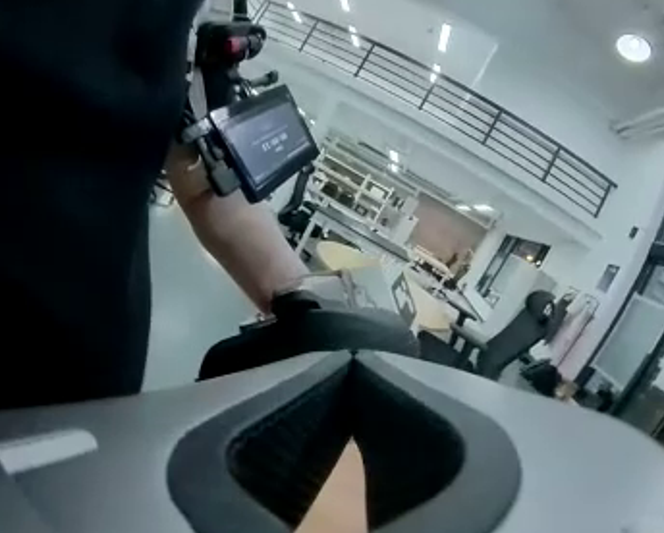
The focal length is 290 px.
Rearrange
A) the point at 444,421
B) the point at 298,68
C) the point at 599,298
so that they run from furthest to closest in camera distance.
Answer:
the point at 298,68, the point at 599,298, the point at 444,421

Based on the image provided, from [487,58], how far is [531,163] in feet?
5.894

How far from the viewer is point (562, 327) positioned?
11.301 ft

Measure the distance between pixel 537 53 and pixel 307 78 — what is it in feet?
11.955

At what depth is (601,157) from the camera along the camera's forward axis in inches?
127.32

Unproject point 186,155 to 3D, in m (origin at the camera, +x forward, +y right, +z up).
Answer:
(0.246, -0.137, 0.098)

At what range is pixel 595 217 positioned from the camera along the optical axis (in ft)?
11.180

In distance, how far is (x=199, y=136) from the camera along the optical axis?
224 millimetres

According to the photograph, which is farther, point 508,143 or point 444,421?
point 508,143

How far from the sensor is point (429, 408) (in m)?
0.074

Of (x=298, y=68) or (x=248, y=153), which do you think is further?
(x=298, y=68)

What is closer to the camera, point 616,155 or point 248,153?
point 248,153

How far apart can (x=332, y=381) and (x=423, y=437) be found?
0.035 meters

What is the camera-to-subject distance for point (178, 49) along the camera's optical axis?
143mm

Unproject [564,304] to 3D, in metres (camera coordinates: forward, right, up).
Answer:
(3.539, 3.312, -0.672)

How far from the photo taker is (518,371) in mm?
3412

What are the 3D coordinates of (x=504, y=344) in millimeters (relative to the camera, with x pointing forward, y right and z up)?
(1480, 944, -466)

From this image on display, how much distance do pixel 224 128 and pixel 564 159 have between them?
4974 mm

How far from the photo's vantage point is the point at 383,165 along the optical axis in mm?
4739

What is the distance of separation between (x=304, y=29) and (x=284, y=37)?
37.7 centimetres

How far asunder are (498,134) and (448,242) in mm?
2154

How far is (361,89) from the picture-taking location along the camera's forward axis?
401.1 cm

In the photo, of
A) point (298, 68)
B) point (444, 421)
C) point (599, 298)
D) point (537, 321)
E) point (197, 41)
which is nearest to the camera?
point (444, 421)
